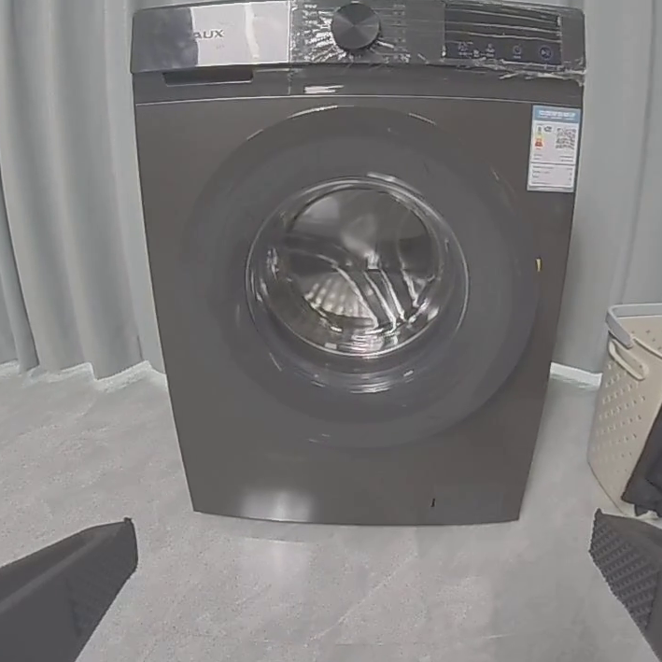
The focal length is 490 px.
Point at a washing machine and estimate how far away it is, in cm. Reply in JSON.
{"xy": [363, 171], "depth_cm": 58.5}
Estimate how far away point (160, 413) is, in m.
1.152
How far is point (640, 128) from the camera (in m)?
1.056
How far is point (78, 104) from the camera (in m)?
1.069
